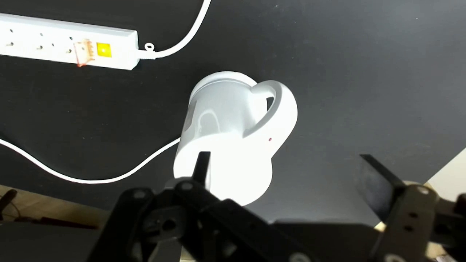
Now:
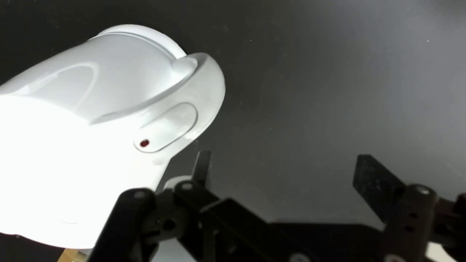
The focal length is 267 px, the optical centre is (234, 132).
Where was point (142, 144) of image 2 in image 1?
[269, 140]
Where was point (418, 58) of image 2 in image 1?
[414, 32]
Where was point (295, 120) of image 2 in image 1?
[337, 99]
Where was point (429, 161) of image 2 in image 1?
[449, 99]
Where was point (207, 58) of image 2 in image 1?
[281, 85]
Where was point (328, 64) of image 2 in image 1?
[350, 56]
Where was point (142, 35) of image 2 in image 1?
[225, 77]
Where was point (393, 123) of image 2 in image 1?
[411, 80]
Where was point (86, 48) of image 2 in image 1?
[204, 98]
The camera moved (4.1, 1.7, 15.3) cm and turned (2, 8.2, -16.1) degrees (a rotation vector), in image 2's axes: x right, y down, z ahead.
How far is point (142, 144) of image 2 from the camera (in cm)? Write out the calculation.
In image 1: (269, 140)
Lens distortion: small
Without the rotation = (269, 140) rotated by (-2, -8.2, 16.1) degrees = (226, 153)
Disparity in x = 226 − 142 = 84 px
Pixels from centre = 226 − 234 = -8 px
Depth = (focal length × move right − pixels from centre × move ahead) / disparity = (267 × 4.1 − (-8) × 15.3) / 84 = (1094.7 − (-122.4)) / 84 = 1217.1 / 84 = 14.5 cm
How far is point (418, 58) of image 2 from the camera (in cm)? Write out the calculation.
In image 1: (414, 32)
Lens distortion: small
Without the rotation = (414, 32) rotated by (-2, -8.2, 16.1) degrees = (379, 94)
Disparity in x = 379 − 418 = -39 px
Pixels from centre = 379 − 234 = 145 px
Depth = (focal length × move right − pixels from centre × move ahead) / disparity = (267 × 4.1 − 145 × 15.3) / (-39) = (1094.7 − 2218.5) / (-39) = -1123.8 / (-39) = 28.8 cm
